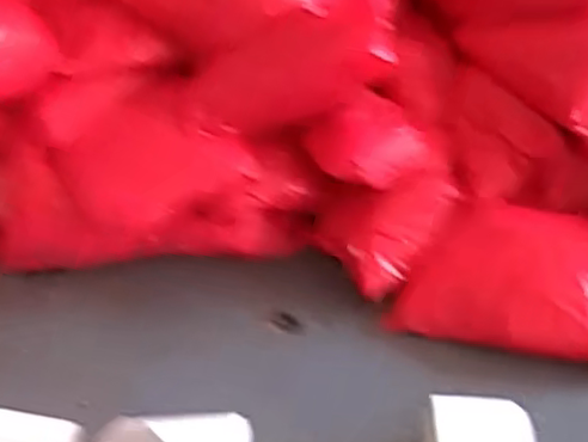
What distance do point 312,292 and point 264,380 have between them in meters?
0.114

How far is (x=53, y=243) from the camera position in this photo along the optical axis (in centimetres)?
85.0

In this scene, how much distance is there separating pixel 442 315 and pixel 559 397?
0.413 feet

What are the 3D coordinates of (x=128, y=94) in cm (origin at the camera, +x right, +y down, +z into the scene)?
(-16.8, -12.8, 80.7)

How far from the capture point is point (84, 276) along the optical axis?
2.753ft

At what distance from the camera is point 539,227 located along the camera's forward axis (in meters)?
0.746

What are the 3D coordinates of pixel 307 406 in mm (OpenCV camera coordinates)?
(12, 161, 681)

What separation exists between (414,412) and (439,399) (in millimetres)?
27

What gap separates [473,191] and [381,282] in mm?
136

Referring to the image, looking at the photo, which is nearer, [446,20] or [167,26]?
[167,26]

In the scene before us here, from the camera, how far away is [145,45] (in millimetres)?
838

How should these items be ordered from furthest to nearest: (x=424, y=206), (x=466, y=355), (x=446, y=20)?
1. (x=446, y=20)
2. (x=424, y=206)
3. (x=466, y=355)

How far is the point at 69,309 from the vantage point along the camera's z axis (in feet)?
2.674

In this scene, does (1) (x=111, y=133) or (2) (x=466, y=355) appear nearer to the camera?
(2) (x=466, y=355)

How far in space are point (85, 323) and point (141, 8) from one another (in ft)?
1.074

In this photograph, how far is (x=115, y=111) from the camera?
79.8 centimetres

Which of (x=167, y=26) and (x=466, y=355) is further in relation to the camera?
(x=167, y=26)

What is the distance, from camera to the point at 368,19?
73.5cm

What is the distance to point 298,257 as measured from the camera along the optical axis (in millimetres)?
825

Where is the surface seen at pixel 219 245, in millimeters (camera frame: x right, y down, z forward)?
(-79, 26, 837)

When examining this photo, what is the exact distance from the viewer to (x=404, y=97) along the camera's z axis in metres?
0.811

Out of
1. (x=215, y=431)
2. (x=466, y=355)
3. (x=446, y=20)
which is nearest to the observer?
(x=215, y=431)

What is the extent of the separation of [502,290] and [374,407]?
0.166 meters
